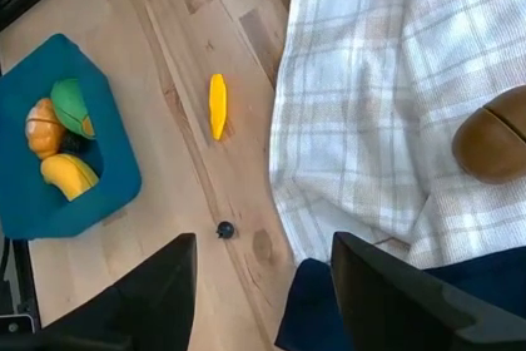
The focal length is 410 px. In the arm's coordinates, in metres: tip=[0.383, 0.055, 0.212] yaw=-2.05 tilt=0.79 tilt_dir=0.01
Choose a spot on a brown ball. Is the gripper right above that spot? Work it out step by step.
Brown ball: pixel (514, 134)
Where the gripper would land: (373, 289)
Gap right in the picture: about 0.094 m
Gap up in the picture: about 0.082 m
Picture right, in the arm's axes = (cos(yaw), sin(yaw)) = (cos(-2.05), sin(-2.05)) = (-0.461, -0.887)
Picture up, in the arm's axes = (-sin(yaw), cos(yaw)) = (0.887, -0.461)
Move = gap right * picture right + gap up * picture up = 0.094 * (-0.461, -0.887) + 0.082 * (0.887, -0.461) = (0.029, -0.121) m
Target = tip + move = (0.383, 0.055) + (0.029, -0.121) = (0.412, -0.066) m
Length of the move = sqrt(0.029^2 + (-0.121)^2) = 0.124 m
Lined up (within 0.02 m)? 0.124 >= 0.02, so no
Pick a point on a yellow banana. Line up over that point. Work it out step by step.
Yellow banana: pixel (68, 173)
Where the gripper would land: (373, 289)
Gap right in the picture: about -0.273 m
Gap up in the picture: about 0.116 m
Picture right, in the arm's axes = (cos(yaw), sin(yaw)) = (cos(-2.05), sin(-2.05)) = (-0.461, -0.887)
Picture up, in the arm's axes = (-sin(yaw), cos(yaw)) = (0.887, -0.461)
Move = gap right * picture right + gap up * picture up = -0.273 * (-0.461, -0.887) + 0.116 * (0.887, -0.461) = (0.229, 0.189) m
Target = tip + move = (0.383, 0.055) + (0.229, 0.189) = (0.612, 0.244) m
Length of the move = sqrt(0.229^2 + 0.189^2) = 0.297 m
Lined up to begin with (within 0.02 m)? 0.297 >= 0.02, so no
